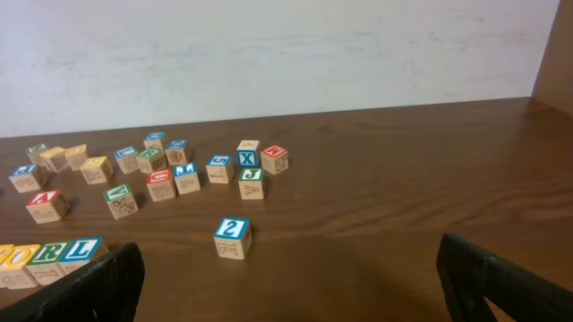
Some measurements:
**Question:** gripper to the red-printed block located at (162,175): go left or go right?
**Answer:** left

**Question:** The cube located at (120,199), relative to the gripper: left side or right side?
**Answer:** left

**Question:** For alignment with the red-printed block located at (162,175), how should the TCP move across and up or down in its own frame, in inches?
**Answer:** left: 6.5; down: 4.4

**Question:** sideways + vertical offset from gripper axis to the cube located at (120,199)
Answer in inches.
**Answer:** left: 8.1; down: 4.9

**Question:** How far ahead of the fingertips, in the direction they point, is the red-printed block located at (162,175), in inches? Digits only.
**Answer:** 10.8

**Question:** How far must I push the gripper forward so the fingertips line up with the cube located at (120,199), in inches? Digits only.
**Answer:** 9.2

